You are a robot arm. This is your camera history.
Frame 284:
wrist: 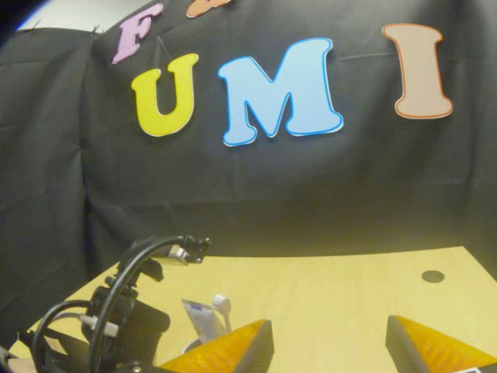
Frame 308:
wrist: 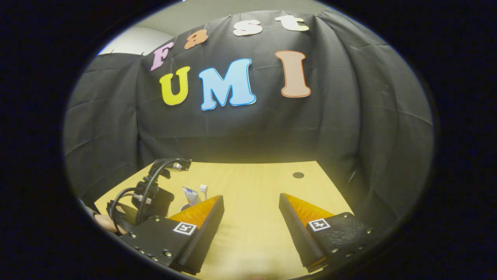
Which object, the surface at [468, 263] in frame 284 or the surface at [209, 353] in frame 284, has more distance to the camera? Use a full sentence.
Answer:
Of the two, the surface at [468, 263] in frame 284 and the surface at [209, 353] in frame 284, the farther is the surface at [468, 263] in frame 284.
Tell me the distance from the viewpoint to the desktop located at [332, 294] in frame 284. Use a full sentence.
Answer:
The z-distance from the camera to the desktop located at [332, 294] in frame 284 is 46.1 cm.
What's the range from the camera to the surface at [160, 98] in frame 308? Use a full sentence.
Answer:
The surface at [160, 98] in frame 308 sits 75.8 cm from the camera.
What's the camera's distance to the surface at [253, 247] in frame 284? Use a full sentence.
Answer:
From the lens, the surface at [253, 247] in frame 284 is about 77.4 cm away.
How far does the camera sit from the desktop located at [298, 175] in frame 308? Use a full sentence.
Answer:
Seen from the camera, the desktop located at [298, 175] in frame 308 lies at a depth of 53.0 cm.
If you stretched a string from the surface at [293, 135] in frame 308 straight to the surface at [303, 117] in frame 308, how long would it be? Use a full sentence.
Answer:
In the real scene, the surface at [293, 135] in frame 308 and the surface at [303, 117] in frame 308 are separated by 11.6 cm, point to point.
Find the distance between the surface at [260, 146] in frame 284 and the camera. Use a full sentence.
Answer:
The distance between the lens and the surface at [260, 146] in frame 284 is 71.3 cm.
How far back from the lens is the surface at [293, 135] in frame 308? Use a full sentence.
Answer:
The surface at [293, 135] in frame 308 sits 62.9 cm from the camera.
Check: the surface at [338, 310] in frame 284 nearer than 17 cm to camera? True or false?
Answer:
False
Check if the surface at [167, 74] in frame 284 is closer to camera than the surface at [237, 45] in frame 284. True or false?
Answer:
False
